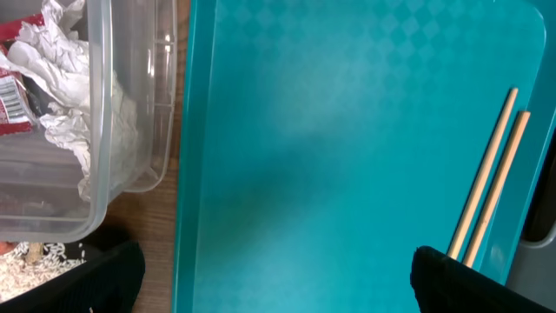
nearer the camera, the point at (460, 289) or the point at (462, 92):
the point at (460, 289)
the point at (445, 246) z-depth:
26.3 cm
the point at (300, 248) depth value:
25.5 cm
nearer the camera, the point at (493, 97) or the point at (127, 130):
the point at (127, 130)
the point at (147, 20) depth from viewpoint:
20.8 cm
the point at (300, 248) to the point at (462, 92) straight line:
19.4 cm
